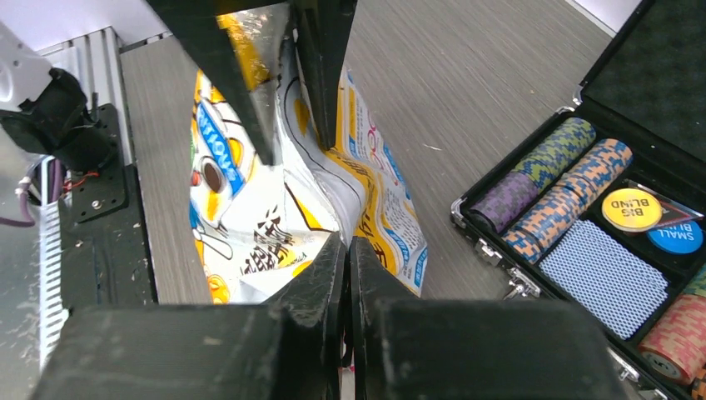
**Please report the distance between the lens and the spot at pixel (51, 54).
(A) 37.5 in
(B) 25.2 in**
(B) 25.2 in

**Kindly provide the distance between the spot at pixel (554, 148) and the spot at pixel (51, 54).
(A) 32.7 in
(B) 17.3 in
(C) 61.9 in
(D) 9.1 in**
(A) 32.7 in

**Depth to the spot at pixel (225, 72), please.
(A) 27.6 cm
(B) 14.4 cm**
(B) 14.4 cm

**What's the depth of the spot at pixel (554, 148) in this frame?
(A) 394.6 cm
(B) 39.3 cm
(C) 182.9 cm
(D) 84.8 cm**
(B) 39.3 cm

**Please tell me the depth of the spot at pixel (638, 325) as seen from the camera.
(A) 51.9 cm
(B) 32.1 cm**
(B) 32.1 cm

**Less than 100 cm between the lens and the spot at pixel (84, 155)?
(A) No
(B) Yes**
(B) Yes

